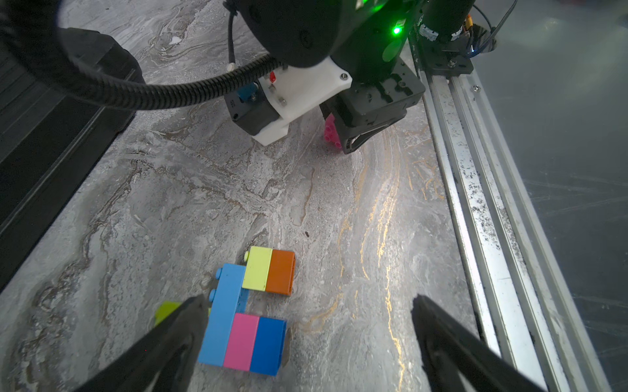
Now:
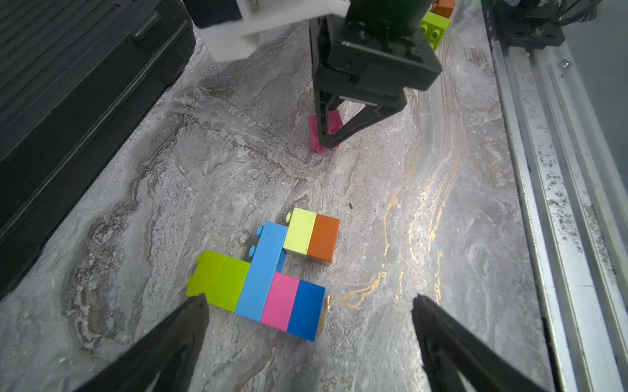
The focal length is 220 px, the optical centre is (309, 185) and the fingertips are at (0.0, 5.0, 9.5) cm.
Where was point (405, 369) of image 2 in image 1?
[365, 384]
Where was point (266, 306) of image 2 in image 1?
[228, 349]
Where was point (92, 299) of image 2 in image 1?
[40, 374]
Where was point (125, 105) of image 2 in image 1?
[73, 158]
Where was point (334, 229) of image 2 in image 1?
[289, 262]
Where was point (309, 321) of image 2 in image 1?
[271, 356]
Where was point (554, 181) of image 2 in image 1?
[475, 190]
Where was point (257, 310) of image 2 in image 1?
[219, 355]
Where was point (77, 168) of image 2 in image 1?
[17, 233]
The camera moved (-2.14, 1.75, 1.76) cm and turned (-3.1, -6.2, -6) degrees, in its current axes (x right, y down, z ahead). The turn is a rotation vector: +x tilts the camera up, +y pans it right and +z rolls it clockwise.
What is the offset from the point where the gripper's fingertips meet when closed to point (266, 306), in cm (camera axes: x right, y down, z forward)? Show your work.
Same point in image 1: (228, 349)
Lens distortion: small
With the camera's turn undone = (228, 349) rotated by (3.1, 6.2, 6) degrees = (242, 318)
Shift in x = 242 - 266 = -24 px
Pixels from centre = 242 - 309 = -67 px
Depth = (focal length · move right - pixels from centre · move ahead) / shift = (220 · (-2.14) - (-67) · 1.76) / (-24) = (-470.8 - (-117.92)) / (-24) = -352.88 / (-24) = 14.7 cm
Right of the camera ≈ -2.9 cm
Down from the camera ≈ 7.6 cm
From the fingertips = (right, down, depth) - fingertips = (-2.9, 7.6, 14.7) - (0.0, 5.0, 9.5) = (-2.9, 2.6, 5.2) cm
Would closing now pinch that exact spot? no
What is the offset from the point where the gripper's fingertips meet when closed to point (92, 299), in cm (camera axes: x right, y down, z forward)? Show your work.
Same point in image 1: (40, 374)
Lens distortion: small, but non-square pixels can throw off triangulation
Depth by eye ≈ 18.4 cm
Right of the camera ≈ -18.2 cm
Down from the camera ≈ 9.0 cm
From the fingertips = (right, down, depth) - fingertips = (-18.2, 9.0, 18.4) - (0.0, 5.0, 9.5) = (-18.2, 4.0, 8.9) cm
Would closing now pinch that exact spot? no
